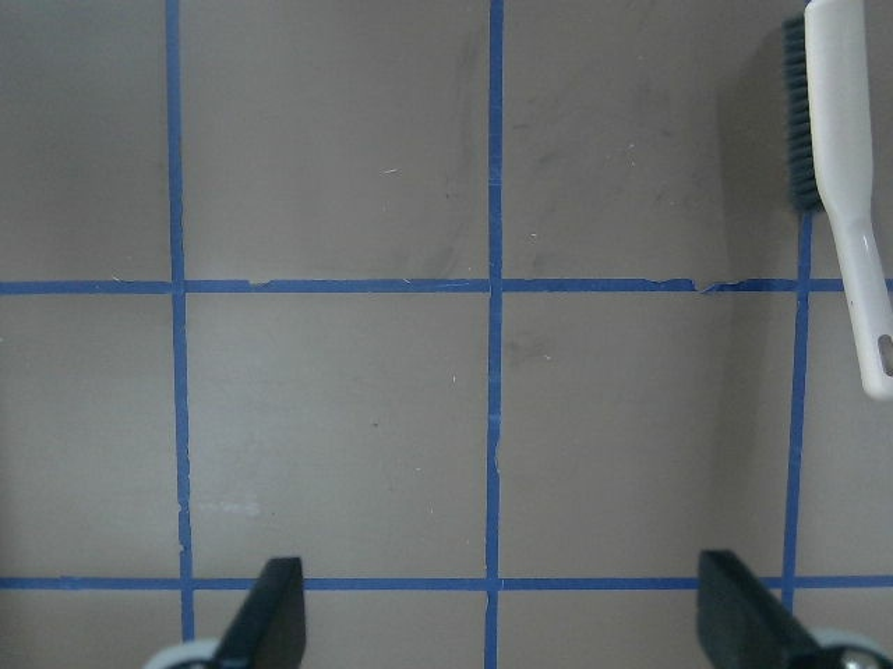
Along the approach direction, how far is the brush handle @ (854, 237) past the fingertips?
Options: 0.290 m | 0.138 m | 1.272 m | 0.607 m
0.290 m
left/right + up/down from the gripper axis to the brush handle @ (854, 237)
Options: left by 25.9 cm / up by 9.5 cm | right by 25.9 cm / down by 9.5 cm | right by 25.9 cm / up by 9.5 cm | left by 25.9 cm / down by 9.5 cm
right by 25.9 cm / up by 9.5 cm
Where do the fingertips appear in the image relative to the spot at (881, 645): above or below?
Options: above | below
above
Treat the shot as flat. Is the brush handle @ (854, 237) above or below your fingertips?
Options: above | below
above
